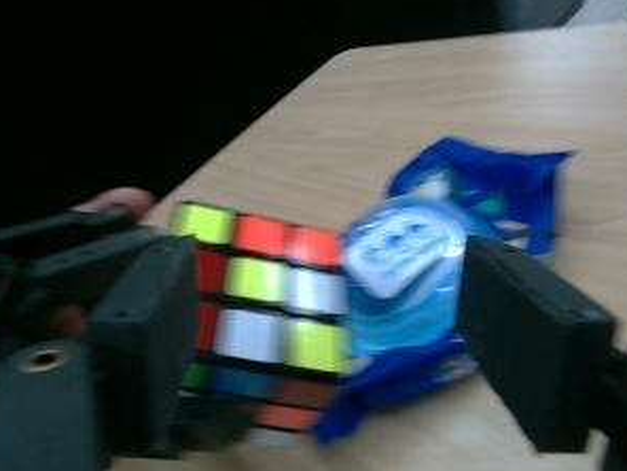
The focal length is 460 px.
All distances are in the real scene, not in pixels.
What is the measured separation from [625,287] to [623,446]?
0.683 feet

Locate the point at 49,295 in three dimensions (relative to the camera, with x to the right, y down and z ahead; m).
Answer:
(-0.101, 0.023, 0.169)

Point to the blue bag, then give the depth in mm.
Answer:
(471,223), 275 mm

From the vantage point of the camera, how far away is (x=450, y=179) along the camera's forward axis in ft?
1.020

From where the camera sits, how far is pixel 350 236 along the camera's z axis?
293 millimetres

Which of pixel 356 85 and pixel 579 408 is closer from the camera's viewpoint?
pixel 579 408

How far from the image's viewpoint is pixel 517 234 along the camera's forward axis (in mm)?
273

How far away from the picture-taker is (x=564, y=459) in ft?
0.627

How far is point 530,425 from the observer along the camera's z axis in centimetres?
7.8

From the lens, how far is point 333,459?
0.226 m

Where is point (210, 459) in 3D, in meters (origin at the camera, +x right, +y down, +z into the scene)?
(-0.058, 0.125, 0.252)

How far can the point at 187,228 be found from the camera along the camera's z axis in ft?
0.571

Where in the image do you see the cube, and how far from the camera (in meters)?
(261, 304), 0.165 meters

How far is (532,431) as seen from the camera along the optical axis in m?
0.077

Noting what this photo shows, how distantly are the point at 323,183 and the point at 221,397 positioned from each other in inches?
11.15

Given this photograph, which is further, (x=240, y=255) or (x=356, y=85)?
(x=356, y=85)

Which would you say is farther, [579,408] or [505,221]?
[505,221]

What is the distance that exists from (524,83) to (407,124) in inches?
4.07
